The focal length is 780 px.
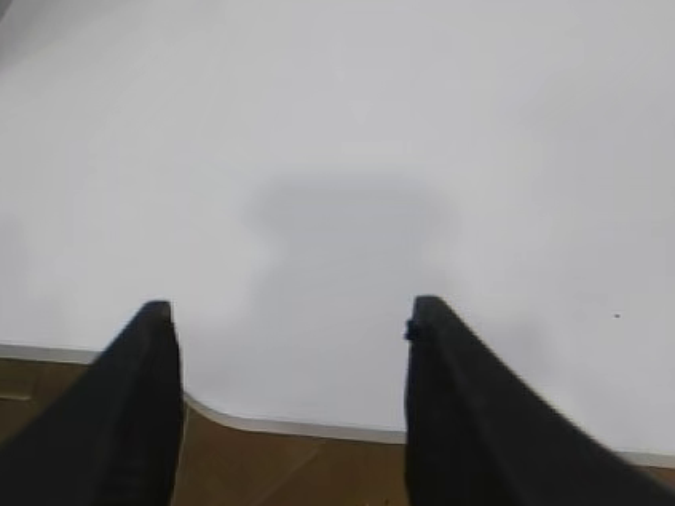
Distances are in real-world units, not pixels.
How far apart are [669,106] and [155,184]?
0.290 metres

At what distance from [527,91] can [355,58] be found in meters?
0.102

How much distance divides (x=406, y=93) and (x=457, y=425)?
0.371m

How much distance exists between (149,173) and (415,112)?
15.2cm

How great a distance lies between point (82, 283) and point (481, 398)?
0.317 meters

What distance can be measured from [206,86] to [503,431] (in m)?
0.388

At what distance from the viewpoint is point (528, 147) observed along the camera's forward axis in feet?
1.413

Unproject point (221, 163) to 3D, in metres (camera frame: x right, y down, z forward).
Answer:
(-0.063, -0.048, 0.417)

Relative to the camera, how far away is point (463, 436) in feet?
0.301

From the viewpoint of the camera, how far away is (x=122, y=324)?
367 mm

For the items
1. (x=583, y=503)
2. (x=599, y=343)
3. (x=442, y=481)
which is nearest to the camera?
(x=583, y=503)

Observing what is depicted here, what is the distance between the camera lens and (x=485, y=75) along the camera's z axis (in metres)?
0.457

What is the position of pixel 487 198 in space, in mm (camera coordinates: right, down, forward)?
(78, -29, 412)

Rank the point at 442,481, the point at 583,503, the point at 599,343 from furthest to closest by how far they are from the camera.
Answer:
the point at 599,343 → the point at 442,481 → the point at 583,503

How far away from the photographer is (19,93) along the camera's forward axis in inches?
17.14

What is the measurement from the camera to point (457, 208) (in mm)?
409

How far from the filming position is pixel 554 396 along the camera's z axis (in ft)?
1.182

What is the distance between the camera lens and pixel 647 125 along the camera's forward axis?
44.2cm

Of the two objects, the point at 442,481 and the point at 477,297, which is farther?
the point at 477,297

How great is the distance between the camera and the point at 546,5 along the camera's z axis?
1.608ft

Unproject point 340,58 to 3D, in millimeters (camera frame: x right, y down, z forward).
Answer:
(2, -116, 460)

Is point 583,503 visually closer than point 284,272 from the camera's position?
Yes

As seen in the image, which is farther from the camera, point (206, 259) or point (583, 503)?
point (206, 259)
